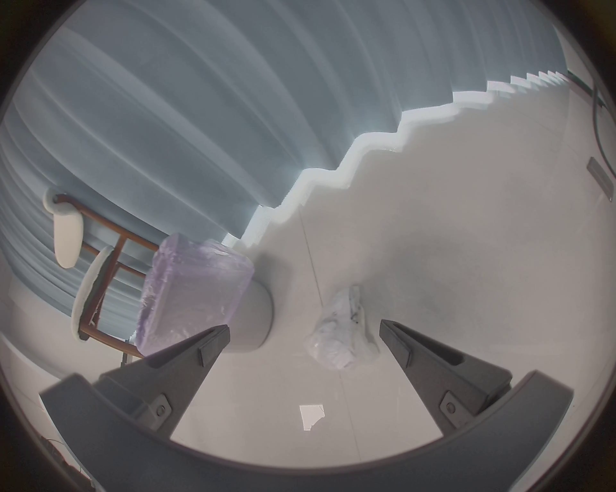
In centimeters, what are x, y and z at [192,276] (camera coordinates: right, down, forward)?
(-15.9, 4.3, 20.0)

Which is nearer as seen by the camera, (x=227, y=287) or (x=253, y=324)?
(x=227, y=287)

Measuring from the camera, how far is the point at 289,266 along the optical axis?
0.406m

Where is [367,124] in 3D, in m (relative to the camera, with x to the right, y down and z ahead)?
(0.171, -0.349, 0.393)

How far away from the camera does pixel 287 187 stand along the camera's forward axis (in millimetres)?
485

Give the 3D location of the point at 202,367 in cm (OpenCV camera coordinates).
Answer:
(-5.0, 5.9, 6.0)

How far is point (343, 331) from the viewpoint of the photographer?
0.688 feet

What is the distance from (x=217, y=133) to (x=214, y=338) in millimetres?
417

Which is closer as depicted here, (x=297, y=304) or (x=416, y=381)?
(x=416, y=381)

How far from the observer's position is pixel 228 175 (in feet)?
1.445

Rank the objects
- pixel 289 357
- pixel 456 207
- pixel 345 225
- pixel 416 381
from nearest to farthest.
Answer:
pixel 416 381 < pixel 456 207 < pixel 289 357 < pixel 345 225

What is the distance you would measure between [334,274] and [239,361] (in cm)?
33.2

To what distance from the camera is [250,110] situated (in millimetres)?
342

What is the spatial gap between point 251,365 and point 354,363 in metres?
0.274

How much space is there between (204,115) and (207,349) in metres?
0.441

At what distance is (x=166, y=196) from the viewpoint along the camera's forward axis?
45.6 cm

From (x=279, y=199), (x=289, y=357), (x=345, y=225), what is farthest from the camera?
(x=279, y=199)

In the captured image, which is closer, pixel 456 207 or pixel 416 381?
pixel 416 381

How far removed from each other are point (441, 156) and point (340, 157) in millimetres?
256

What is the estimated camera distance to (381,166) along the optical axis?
15.06 inches

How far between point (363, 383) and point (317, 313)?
0.489 feet

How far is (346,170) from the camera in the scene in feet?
1.485

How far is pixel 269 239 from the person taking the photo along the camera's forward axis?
0.507m
